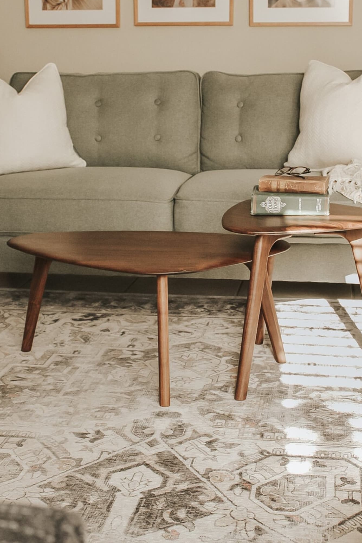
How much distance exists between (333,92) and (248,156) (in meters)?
0.48

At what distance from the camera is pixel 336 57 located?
343 centimetres

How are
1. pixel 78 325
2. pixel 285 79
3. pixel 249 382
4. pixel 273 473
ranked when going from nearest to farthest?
pixel 273 473 → pixel 249 382 → pixel 78 325 → pixel 285 79

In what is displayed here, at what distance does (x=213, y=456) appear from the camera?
1635 millimetres

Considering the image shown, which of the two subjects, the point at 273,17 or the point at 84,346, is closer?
the point at 84,346

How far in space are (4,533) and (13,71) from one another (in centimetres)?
362

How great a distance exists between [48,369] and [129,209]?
0.78 metres

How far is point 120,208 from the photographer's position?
2689mm

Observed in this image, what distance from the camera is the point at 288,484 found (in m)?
1.52

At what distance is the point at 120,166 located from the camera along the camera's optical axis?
3.24m

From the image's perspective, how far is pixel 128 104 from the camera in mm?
3232

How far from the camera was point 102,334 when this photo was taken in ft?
7.98

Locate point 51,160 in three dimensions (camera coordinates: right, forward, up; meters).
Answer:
(-0.58, 3.11, 0.50)

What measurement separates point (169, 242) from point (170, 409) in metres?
0.52

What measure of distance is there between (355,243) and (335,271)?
57 cm

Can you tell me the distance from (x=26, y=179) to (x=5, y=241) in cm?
28

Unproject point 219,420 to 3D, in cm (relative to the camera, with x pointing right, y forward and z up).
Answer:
(10, 181, -39)

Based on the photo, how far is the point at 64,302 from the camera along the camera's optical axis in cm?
279

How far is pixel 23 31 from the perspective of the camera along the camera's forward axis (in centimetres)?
370

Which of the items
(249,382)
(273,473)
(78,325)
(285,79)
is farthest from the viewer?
(285,79)

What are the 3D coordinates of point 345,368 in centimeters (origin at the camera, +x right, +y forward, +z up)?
(50, 212, -30)

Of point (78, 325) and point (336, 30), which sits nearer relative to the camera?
point (78, 325)

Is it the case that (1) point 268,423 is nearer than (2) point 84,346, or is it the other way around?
(1) point 268,423
